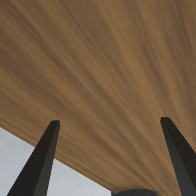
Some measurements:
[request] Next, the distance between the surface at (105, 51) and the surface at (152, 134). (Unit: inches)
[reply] 4.2 inches
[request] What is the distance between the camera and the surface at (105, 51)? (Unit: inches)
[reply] 4.2 inches
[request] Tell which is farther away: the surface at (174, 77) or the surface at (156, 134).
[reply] the surface at (156, 134)
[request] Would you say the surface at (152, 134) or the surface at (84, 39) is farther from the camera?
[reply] the surface at (152, 134)
